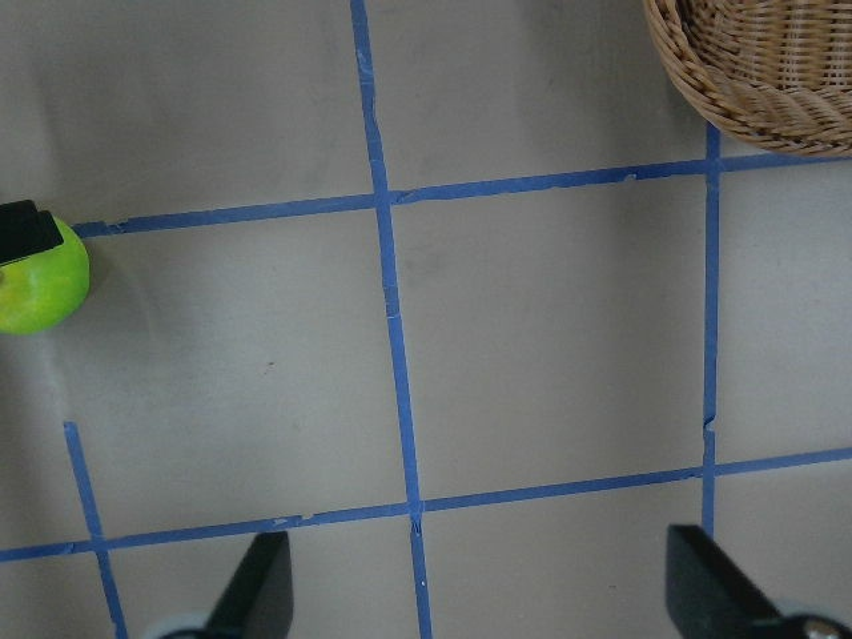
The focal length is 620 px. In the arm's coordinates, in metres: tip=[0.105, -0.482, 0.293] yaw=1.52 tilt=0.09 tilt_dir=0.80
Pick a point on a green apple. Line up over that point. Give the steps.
Green apple: at (45, 285)
Going straight down, the gripper lands at: (421, 336)
Offset right in the picture ≈ -0.230 m
Offset up in the picture ≈ 0.050 m
Picture right, in the arm's axes = (cos(yaw), sin(yaw)) = (cos(1.52), sin(1.52)) = (0.051, 0.999)
Picture up, in the arm's axes = (-sin(yaw), cos(yaw)) = (-0.999, 0.051)
Move = offset right * picture right + offset up * picture up = -0.230 * (0.051, 0.999) + 0.050 * (-0.999, 0.051) = (-0.062, -0.227) m
Goal = tip + move = (0.105, -0.482) + (-0.062, -0.227) = (0.043, -0.709) m
Distance to move = sqrt((-0.062)^2 + (-0.227)^2) = 0.235 m
Lined up already (within 0.02 m)? 0.235 >= 0.02, so no
